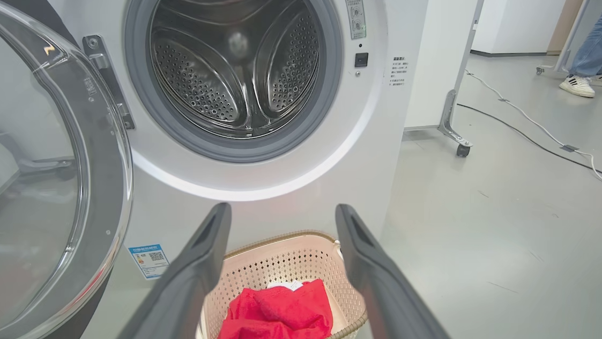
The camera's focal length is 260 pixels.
In this image, the spot at column 438, row 118 is behind the spot at column 331, row 76 by roughly 741 millimeters.
In this image, the spot at column 481, row 257 is behind the spot at column 362, row 271 by roughly 587 millimeters.
In this image, the spot at column 484, row 251 is behind the spot at column 104, row 70 by roughly 337 millimeters.
